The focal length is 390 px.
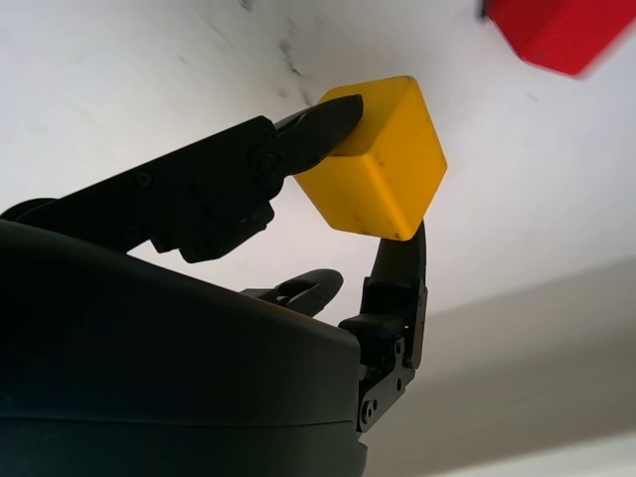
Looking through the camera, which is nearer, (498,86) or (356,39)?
(356,39)

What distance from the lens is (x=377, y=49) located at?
0.213 meters

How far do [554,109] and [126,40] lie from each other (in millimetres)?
264

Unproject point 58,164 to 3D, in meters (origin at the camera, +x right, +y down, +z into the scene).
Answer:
(-0.164, -0.046, 0.236)

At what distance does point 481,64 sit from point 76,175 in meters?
0.258

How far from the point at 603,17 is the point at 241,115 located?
18.1cm

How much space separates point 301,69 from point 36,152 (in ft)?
0.538

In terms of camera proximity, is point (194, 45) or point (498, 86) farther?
point (498, 86)

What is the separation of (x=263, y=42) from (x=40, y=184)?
0.557ft

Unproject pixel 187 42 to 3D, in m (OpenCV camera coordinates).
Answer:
(-0.068, -0.097, 0.190)

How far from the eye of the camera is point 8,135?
0.218 m

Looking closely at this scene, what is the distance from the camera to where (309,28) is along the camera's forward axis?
19.7cm

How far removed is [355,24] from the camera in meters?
0.199

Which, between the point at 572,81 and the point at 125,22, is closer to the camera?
the point at 125,22

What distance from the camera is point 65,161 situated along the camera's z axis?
0.771ft

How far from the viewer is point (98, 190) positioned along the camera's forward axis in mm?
70

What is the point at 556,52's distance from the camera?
17.9 cm

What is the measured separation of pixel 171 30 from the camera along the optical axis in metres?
0.185

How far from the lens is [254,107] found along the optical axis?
0.227 metres

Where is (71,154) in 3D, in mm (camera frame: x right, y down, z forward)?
(-153, -51, 232)

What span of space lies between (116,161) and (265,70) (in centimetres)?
11.0
